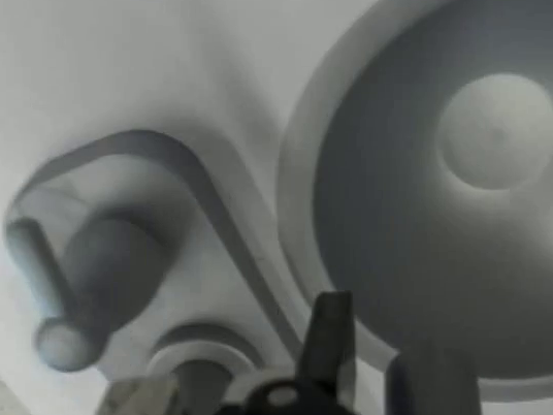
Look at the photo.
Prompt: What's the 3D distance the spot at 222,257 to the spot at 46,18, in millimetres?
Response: It comes to 87mm.

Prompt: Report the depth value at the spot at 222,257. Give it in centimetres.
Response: The camera is 25.2cm from the spot at 222,257.

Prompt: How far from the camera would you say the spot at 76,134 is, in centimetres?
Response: Approximately 25.6cm.

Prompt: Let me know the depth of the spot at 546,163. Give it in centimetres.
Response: It's 25.2cm away.

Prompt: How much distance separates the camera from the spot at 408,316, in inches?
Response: It's roughly 10.5in from the lens.

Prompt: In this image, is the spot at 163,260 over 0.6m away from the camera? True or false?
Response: False.

